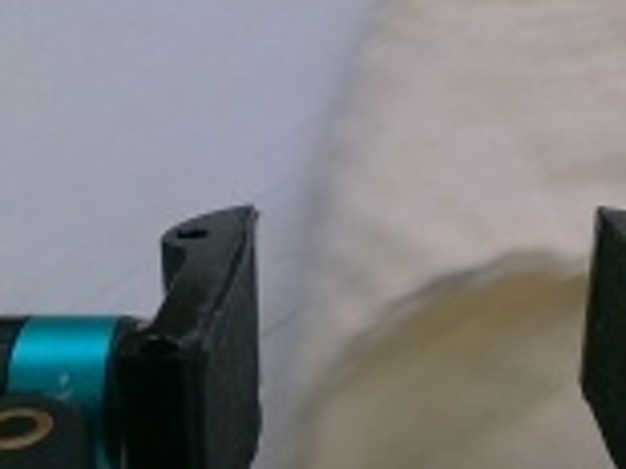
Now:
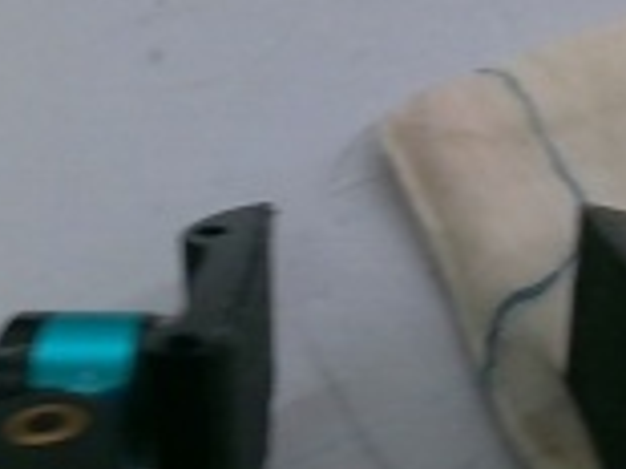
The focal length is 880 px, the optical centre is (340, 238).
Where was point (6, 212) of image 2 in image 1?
out of view
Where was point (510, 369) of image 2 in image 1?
hidden
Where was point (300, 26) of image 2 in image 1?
out of view
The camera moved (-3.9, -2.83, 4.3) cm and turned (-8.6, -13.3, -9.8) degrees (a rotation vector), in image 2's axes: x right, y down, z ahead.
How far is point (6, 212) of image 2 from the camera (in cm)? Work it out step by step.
Same point in image 1: out of view, so can't triangulate
Estimated depth: about 12.9 cm
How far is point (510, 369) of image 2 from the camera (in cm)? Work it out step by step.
Same point in image 1: hidden, so can't triangulate
Estimated depth: about 11.4 cm
